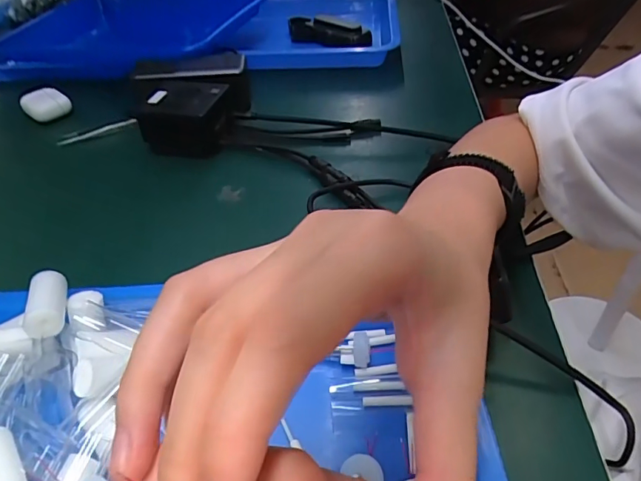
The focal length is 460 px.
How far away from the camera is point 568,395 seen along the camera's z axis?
26.8cm

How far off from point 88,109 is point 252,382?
1.797ft

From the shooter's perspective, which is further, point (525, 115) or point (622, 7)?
point (622, 7)

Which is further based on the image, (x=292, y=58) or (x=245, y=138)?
(x=292, y=58)

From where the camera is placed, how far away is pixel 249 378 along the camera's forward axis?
0.331ft

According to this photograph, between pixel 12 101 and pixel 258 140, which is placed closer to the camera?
pixel 258 140

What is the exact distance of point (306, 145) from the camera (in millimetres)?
485

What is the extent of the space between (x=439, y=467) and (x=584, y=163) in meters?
0.25

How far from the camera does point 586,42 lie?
1.30 metres

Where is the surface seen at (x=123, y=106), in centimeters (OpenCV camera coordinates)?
(-21.5, -14.6, 50.9)

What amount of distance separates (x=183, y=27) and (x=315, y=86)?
40.7cm

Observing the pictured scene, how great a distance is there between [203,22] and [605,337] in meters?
1.10

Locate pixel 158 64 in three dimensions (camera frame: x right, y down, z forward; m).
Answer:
(-0.197, -0.215, 0.567)

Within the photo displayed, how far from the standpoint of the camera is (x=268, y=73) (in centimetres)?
63.2

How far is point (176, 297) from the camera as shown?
4.92 inches

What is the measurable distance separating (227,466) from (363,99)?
54.7cm

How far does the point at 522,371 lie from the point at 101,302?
260 mm

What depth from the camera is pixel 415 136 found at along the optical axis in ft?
1.55

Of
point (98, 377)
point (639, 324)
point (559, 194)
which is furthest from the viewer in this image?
point (639, 324)

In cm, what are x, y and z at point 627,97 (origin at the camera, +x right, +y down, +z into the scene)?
(17.6, -8.2, 26.7)

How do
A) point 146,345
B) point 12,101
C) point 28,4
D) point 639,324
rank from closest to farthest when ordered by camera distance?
1. point 146,345
2. point 12,101
3. point 28,4
4. point 639,324

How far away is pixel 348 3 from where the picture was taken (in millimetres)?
797

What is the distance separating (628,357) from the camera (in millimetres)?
1077
